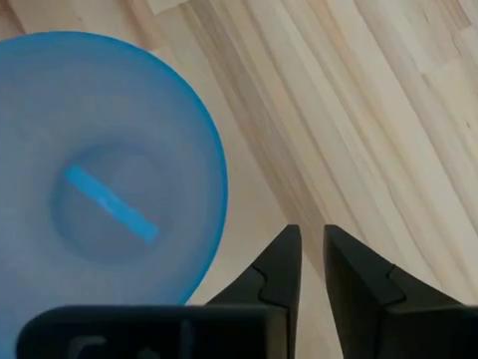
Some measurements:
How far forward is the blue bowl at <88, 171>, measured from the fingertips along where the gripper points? 4.8 inches
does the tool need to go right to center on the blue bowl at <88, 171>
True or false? false
